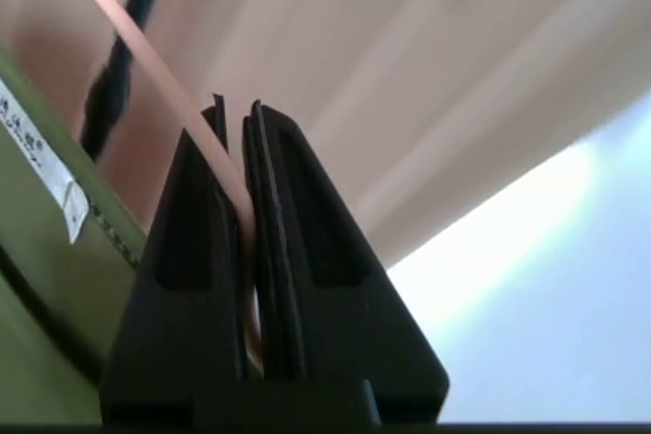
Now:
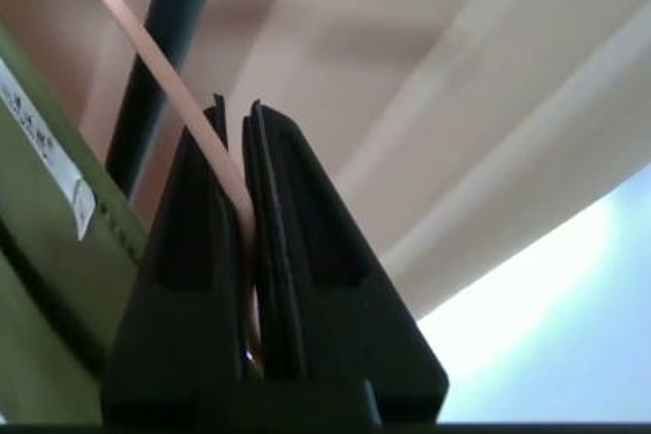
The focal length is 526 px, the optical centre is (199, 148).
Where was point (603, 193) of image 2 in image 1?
[589, 135]
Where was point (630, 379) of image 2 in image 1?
[593, 309]
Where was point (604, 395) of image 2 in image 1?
[568, 325]
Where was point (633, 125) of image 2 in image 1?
[620, 63]
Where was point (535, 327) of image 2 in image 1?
[512, 263]
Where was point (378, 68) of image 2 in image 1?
out of view
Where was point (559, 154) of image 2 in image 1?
[548, 88]
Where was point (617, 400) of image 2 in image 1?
[579, 329]
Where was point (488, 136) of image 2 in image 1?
[482, 64]
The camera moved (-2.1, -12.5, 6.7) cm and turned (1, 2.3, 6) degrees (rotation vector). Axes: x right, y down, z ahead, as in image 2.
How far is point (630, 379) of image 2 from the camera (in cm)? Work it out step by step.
Match in image 1: (593, 309)
Lens distortion: too large to triangulate
Depth ≈ 69.0 cm
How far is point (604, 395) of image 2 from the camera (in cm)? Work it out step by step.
Match in image 1: (568, 325)
Lens distortion: too large to triangulate
Depth ≈ 71.6 cm
